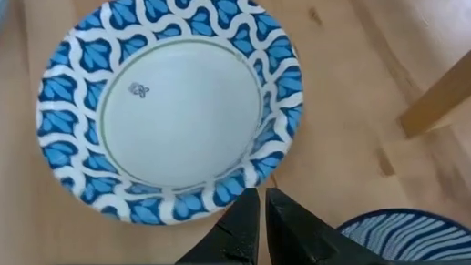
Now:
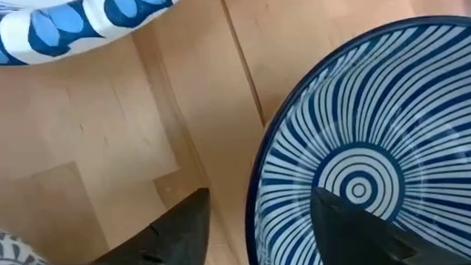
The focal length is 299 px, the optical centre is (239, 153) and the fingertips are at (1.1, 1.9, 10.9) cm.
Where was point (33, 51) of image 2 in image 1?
[172, 218]
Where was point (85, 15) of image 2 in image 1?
[202, 201]
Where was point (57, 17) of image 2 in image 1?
[188, 202]
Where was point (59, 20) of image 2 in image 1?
[189, 203]
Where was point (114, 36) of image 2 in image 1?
[215, 211]
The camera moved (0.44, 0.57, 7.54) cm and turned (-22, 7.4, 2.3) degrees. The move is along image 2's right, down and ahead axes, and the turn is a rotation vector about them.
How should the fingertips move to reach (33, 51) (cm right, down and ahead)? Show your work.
Same point in image 1: (172, 218)
Lens distortion: small
Without the rotation = (172, 218) rotated by (22, -7.4, -2.3) degrees = (131, 105)
Shift in x = 131 - 33 = 98 px
Pixels from centre = 131 - 239 = -108 px
Depth = (focal length × move right - pixels from centre × move ahead) / shift = (299 × 0.44 - (-108) × 7.54) / 98 = (131.56 - (-814.32)) / 98 = 945.88 / 98 = 9.7 cm
Right of the camera = (x - centre x) × depth / focal length = (33 - 239) × 9.7 / 299 = -6.7 cm
Down from the camera = (y - centre y) × depth / focal length = (51 - 153) × 9.7 / 299 = -3.3 cm
From the fingertips = (right, down, depth) - fingertips = (-6.7, -3.3, 9.7) - (1.1, 1.9, 10.9) = (-7.8, -5.2, -1.2) cm
Would closing now pinch that exact spot? no
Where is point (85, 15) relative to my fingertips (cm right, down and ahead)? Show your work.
Same point in image 1: (202, 201)
Lens distortion: small
Without the rotation = (202, 201) rotated by (22, -7.4, -2.3) degrees = (160, 87)
Shift in x = 160 - 85 = 75 px
Pixels from centre = 160 - 239 = -79 px
Depth = (focal length × move right - pixels from centre × move ahead) / shift = (299 × 0.44 - (-79) × 7.54) / 75 = (131.56 - (-595.66)) / 75 = 727.22 / 75 = 9.7 cm
Right of the camera ≈ -5.1 cm
Down from the camera ≈ -4.6 cm
From the fingertips = (right, down, depth) - fingertips = (-5.1, -4.6, 9.7) - (1.1, 1.9, 10.9) = (-6.2, -6.5, -1.2) cm
Would closing now pinch that exact spot? no
